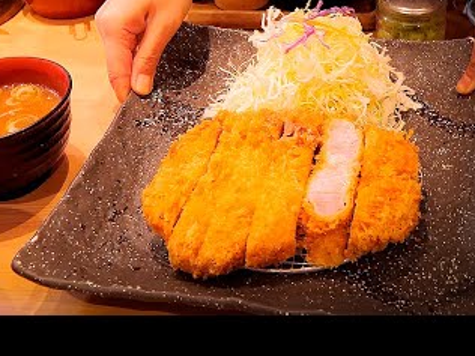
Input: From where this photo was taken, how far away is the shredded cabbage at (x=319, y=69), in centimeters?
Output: The shredded cabbage at (x=319, y=69) sits about 79 centimeters away.
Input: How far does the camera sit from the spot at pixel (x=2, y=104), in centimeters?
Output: Its depth is about 74 centimeters.
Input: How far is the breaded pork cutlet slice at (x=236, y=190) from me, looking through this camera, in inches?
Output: 27 inches from the camera.
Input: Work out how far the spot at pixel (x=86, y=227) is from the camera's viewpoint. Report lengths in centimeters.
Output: 68 centimeters from the camera.
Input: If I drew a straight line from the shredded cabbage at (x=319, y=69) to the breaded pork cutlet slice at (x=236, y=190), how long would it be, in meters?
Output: Around 0.16 meters, point to point.
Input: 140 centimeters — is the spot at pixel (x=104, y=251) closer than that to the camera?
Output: yes
